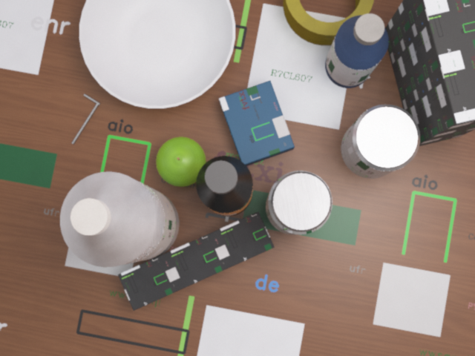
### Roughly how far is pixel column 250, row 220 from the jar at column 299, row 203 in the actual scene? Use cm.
11.8 cm

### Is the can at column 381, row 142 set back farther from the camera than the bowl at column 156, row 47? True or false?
false

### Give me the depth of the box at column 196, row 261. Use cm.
86.6 cm

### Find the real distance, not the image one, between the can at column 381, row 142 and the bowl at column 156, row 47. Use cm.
31.0 cm

